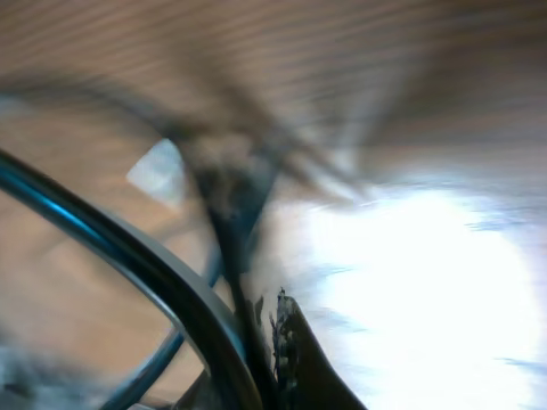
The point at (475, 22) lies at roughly 3.9 inches from the camera.
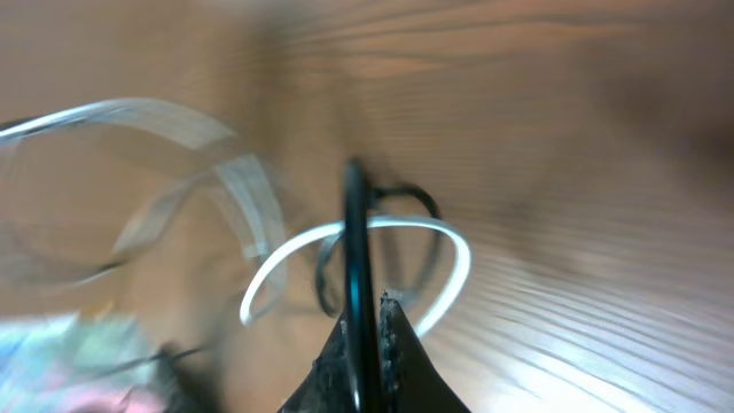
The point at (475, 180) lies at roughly 8.1 inches from the camera.
